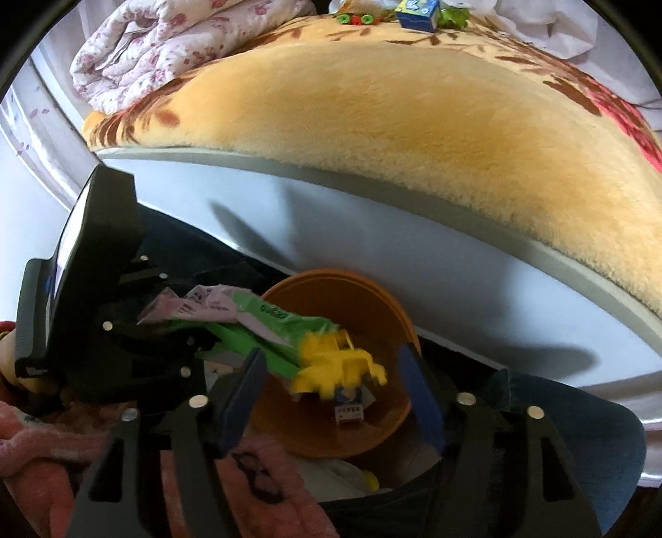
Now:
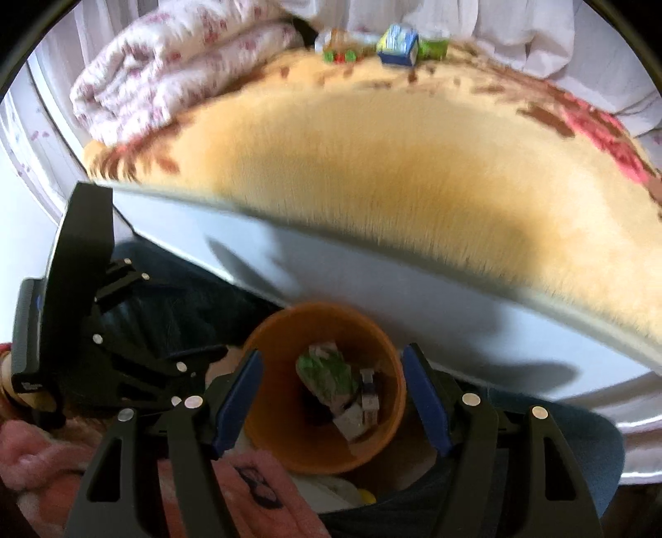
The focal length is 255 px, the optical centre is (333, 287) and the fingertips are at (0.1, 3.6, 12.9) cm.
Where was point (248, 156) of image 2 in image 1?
[255, 100]
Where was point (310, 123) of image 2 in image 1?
[325, 69]
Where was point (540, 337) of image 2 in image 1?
[560, 319]
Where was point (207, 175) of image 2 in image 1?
[209, 121]
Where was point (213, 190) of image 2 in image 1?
[215, 136]
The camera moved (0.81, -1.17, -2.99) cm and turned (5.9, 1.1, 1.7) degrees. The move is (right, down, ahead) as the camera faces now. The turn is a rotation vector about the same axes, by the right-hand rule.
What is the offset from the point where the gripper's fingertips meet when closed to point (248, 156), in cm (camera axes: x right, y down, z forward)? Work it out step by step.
In image 1: (255, 100)
Lens distortion: too large to triangulate
Depth by eye ≈ 18.5 cm
Right of the camera ≈ -7.1 cm
Down from the camera ≈ -11.0 cm
From the fingertips = (right, down, depth) - fingertips = (-7.1, -11.0, 18.5) - (0.1, 3.6, 12.9) = (-7.2, -14.6, 5.6) cm
Would closing now pinch that exact spot? no
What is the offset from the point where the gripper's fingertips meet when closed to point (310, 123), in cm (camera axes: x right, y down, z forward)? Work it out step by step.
In image 1: (325, 69)
Lens distortion: too large to triangulate
Depth by eye ≈ 17.3 cm
Right of the camera ≈ -1.8 cm
Down from the camera ≈ -13.1 cm
From the fingertips = (right, down, depth) - fingertips = (-1.8, -13.1, 17.3) - (0.1, 3.6, 12.9) = (-1.9, -16.7, 4.4) cm
Would closing now pinch that exact spot? no
